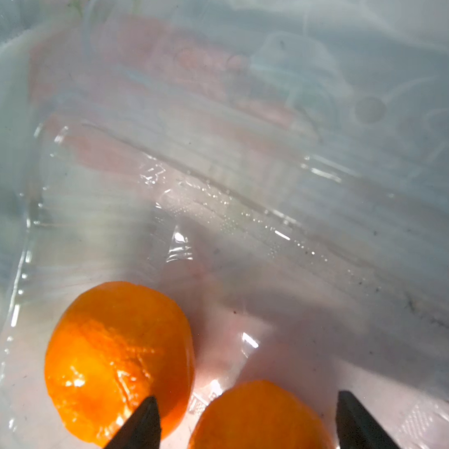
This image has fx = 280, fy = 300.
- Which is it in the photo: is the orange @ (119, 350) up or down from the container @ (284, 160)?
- down
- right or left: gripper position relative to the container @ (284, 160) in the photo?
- left
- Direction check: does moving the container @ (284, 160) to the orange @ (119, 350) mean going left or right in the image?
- left
